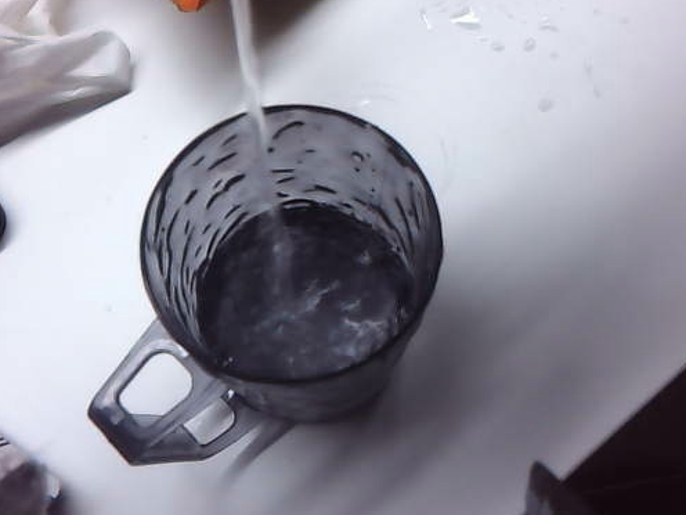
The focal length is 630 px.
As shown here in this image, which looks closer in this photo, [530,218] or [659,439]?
[659,439]

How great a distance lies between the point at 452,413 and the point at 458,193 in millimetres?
92

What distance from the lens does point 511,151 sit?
27.7 centimetres

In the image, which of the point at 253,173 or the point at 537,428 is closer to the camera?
the point at 253,173

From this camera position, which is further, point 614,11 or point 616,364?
point 614,11

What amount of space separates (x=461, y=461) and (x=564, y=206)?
0.114 meters

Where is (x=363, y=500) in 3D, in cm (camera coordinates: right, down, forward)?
(0.7, 8.6, 22.7)

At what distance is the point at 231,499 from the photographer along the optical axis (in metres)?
0.227

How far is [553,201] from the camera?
26.8cm

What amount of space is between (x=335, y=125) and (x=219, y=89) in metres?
0.135

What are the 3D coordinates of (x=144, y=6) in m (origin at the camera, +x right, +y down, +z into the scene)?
(-0.098, -0.124, 0.306)

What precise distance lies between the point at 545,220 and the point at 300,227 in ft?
0.343

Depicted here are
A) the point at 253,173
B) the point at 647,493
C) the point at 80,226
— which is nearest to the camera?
the point at 253,173

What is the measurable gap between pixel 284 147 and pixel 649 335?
0.163 m

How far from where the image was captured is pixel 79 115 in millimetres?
283

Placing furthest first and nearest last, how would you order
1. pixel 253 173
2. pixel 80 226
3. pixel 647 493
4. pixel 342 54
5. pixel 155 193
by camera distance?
pixel 342 54 → pixel 80 226 → pixel 647 493 → pixel 253 173 → pixel 155 193

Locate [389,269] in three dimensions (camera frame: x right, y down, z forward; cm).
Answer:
(1.8, 0.4, 23.9)

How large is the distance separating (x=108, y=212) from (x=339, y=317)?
0.110 m

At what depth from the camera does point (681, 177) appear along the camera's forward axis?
272 mm

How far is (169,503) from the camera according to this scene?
0.744 feet

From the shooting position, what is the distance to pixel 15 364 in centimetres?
24.4

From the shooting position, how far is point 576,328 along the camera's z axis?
0.249m

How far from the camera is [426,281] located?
6.41 inches
